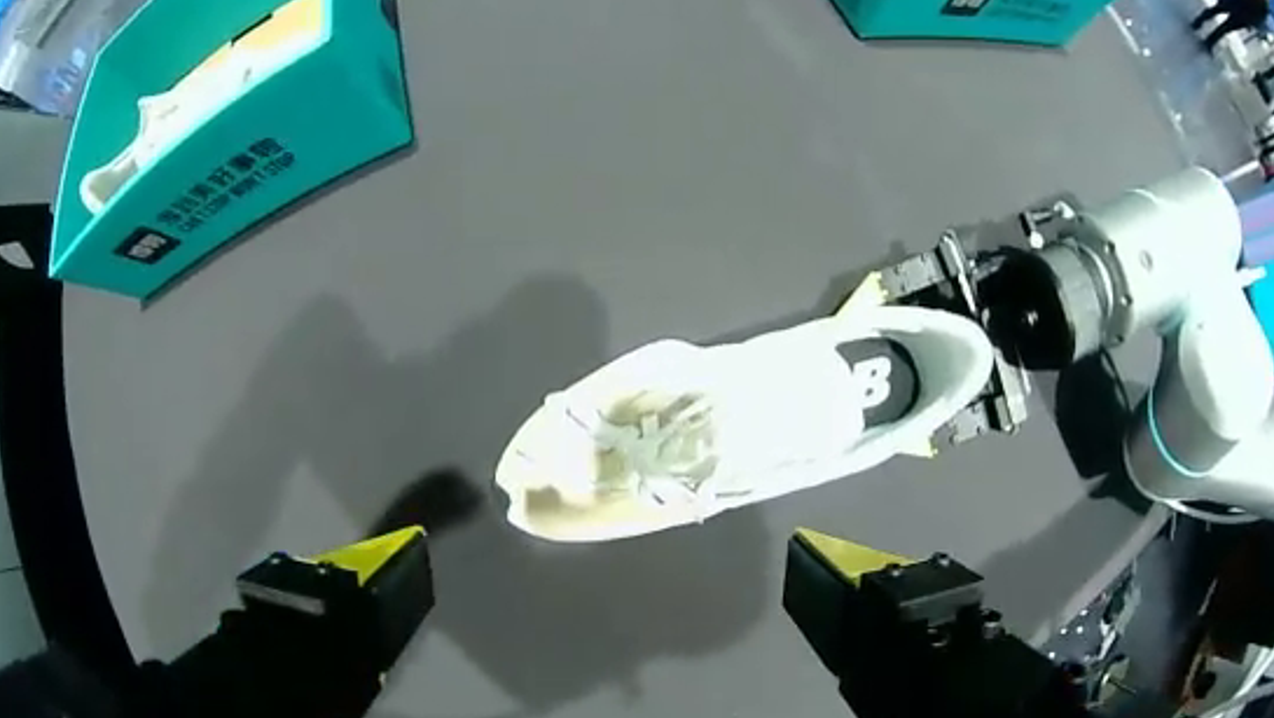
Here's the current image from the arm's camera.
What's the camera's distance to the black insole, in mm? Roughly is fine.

282 millimeters

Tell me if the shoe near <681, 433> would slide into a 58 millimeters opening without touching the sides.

no

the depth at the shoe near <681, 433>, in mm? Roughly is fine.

233 millimeters

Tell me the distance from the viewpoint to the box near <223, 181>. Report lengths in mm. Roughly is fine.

258 millimeters

